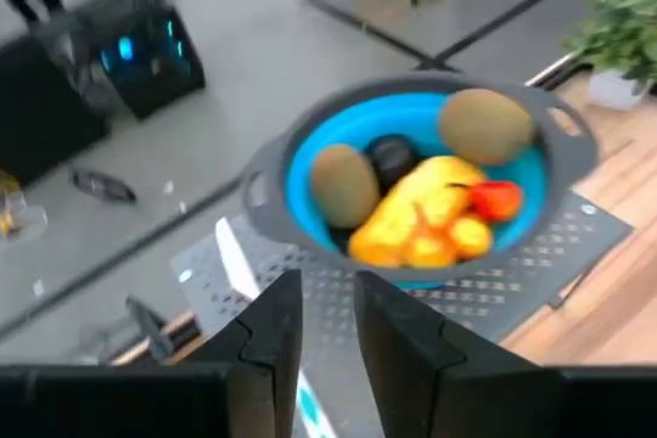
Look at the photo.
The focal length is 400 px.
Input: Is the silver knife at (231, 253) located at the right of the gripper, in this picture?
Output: no
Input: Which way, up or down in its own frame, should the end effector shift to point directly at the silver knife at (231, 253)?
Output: down
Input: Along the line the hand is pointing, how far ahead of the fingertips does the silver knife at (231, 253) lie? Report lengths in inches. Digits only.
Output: 9.0
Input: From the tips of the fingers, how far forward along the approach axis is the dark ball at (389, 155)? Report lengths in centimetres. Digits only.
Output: 20.6
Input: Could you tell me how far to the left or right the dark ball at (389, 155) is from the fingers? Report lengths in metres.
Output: right by 0.063
